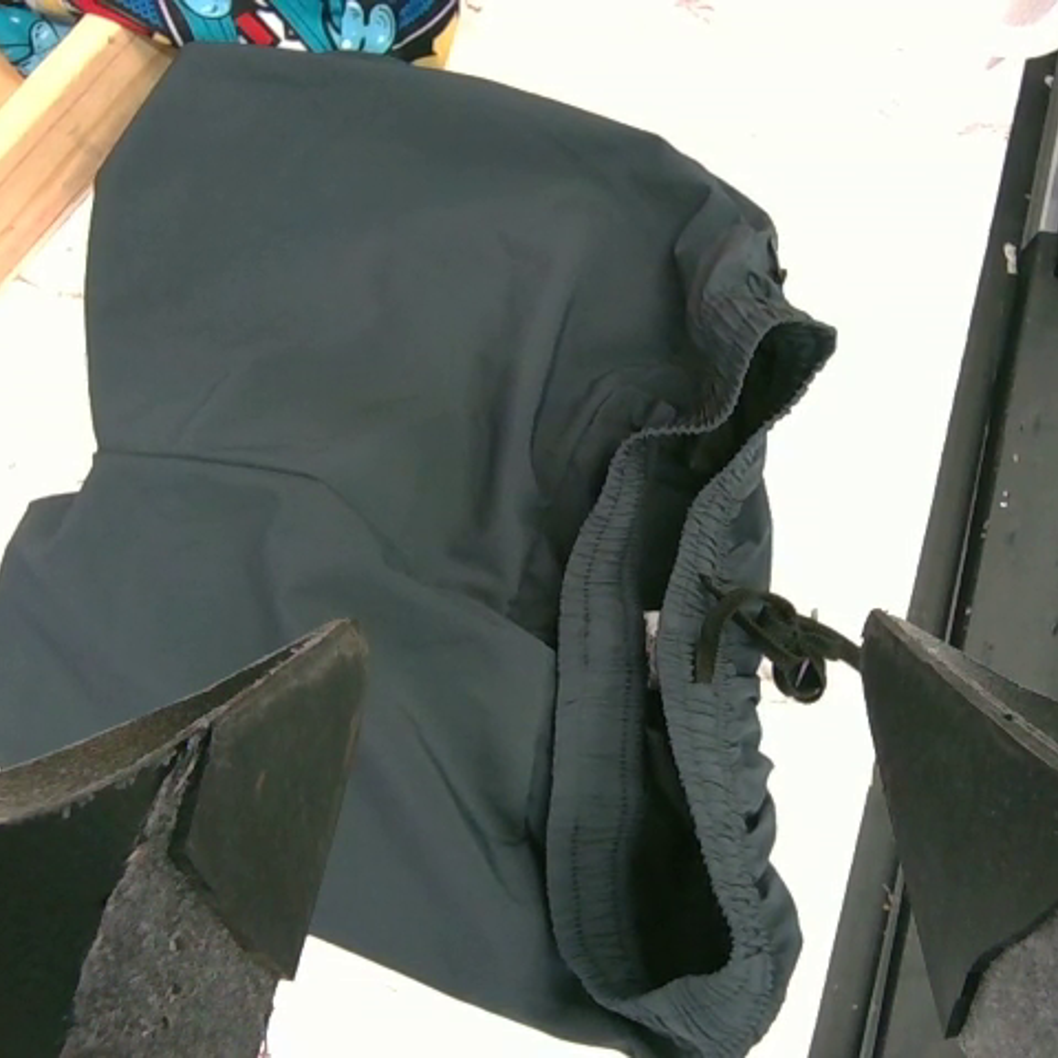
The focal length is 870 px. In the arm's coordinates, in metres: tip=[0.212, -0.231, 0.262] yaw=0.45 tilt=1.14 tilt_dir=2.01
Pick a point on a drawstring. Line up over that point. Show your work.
Drawstring: pixel (796, 644)
Going straight down, the gripper lands at: (609, 711)
Gap right in the picture ≈ 0.083 m
Gap up in the picture ≈ 0.029 m
Picture right, in the arm's axes = (cos(yaw), sin(yaw)) = (cos(0.45), sin(0.45)) = (0.900, 0.435)
Picture up, in the arm's axes = (-sin(yaw), cos(yaw)) = (-0.435, 0.900)
Move = gap right × picture right + gap up × picture up = 0.083 × (0.900, 0.435) + 0.029 × (-0.435, 0.900) = (0.062, 0.062) m
Target = tip + move = (0.212, -0.231) + (0.062, 0.062) = (0.274, -0.169) m
Distance to move = √(0.062² + 0.062²) = 0.088 m
Lined up before moving (within 0.02 m)? 0.088 ≥ 0.02, so no
